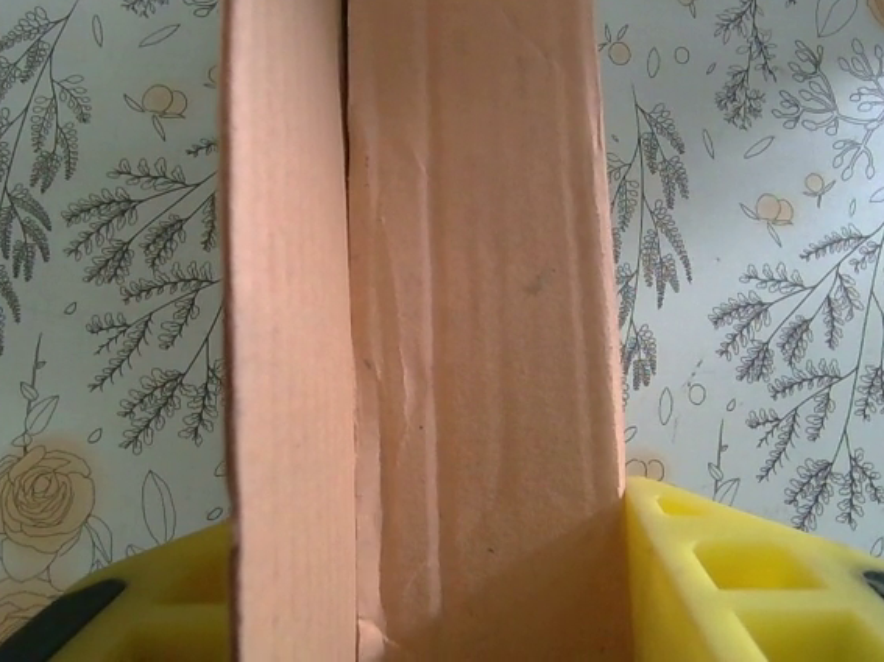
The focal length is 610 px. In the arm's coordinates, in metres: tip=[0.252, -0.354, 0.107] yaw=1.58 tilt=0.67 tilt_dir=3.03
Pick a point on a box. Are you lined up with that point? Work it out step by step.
Box: at (424, 388)
Where the gripper would land if lowered straight down: (492, 511)
Offset right in the image ~ -0.011 m
Offset up in the image ~ 0.018 m
Image right, in the arm's axes = (cos(yaw), sin(yaw)) = (cos(1.58), sin(1.58)) = (-0.009, 1.000)
Image up, in the arm's axes = (-sin(yaw), cos(yaw)) = (-1.000, -0.009)
Move = offset right * image right + offset up * image up = -0.011 * (-0.009, 1.000) + 0.018 * (-1.000, -0.009) = (-0.018, -0.011) m
Target = tip + move = (0.252, -0.354) + (-0.018, -0.011) = (0.234, -0.365) m
Length of the move = sqrt((-0.018)**2 + (-0.011)**2) = 0.021 m
Lined up (within 0.02 m)? 0.021 >= 0.02, so no
